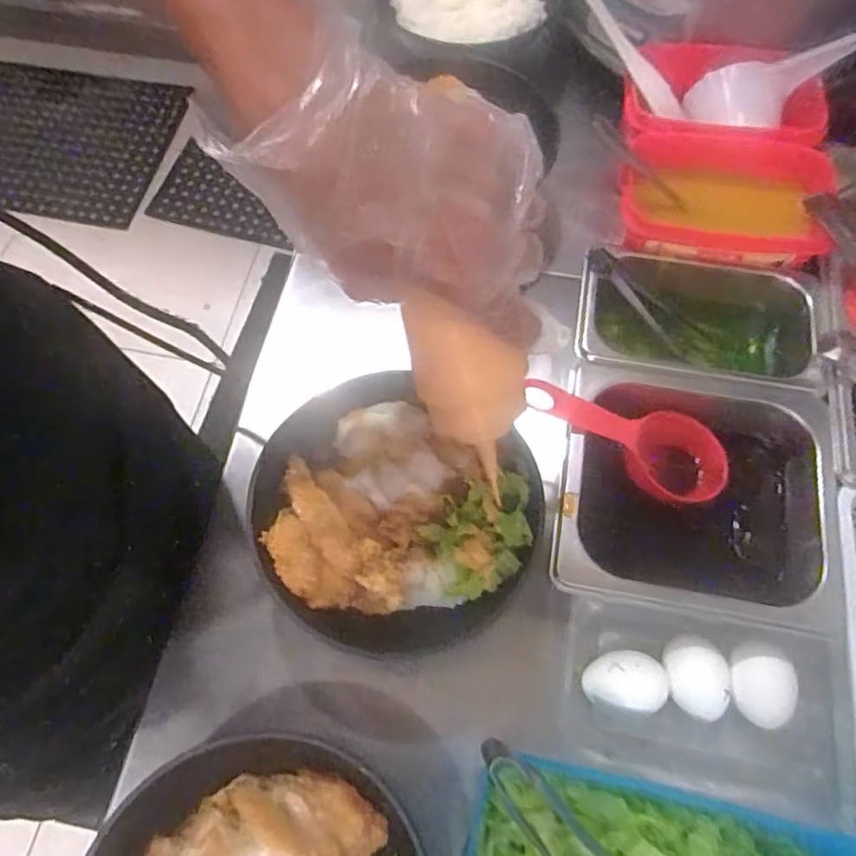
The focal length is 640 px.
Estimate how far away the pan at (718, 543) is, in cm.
44.0
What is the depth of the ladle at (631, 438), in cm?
43.7
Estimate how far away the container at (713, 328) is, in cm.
49.0
